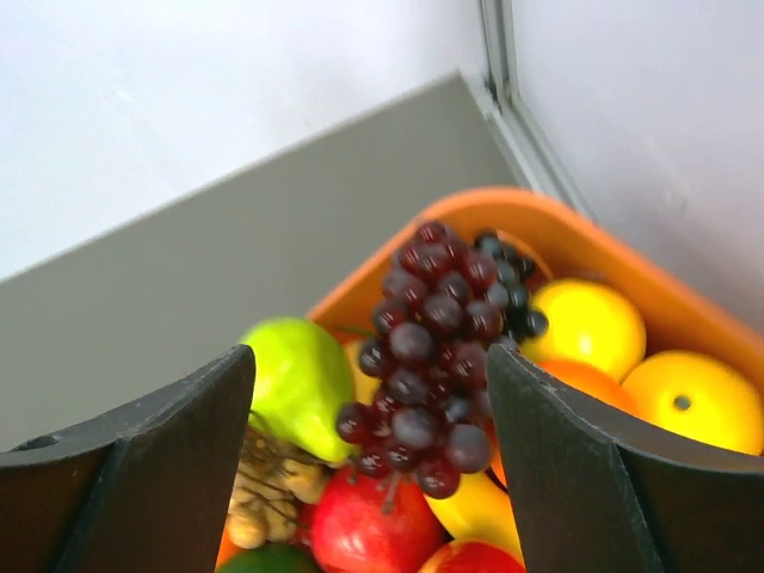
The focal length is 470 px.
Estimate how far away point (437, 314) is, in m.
0.224
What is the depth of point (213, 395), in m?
0.109
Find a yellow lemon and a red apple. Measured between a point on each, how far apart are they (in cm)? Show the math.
Yellow lemon: at (595, 328), depth ≈ 26.7 cm
Red apple: at (356, 537), depth ≈ 24.4 cm
Difference across the image ≈ 17.4 cm
Depth difference = 26.7 − 24.4 = 2.3 cm
Total distance = √(difference across the image² + depth difference²) = √(17.4² + 2.3²) = 17.6 cm
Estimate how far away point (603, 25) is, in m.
0.331
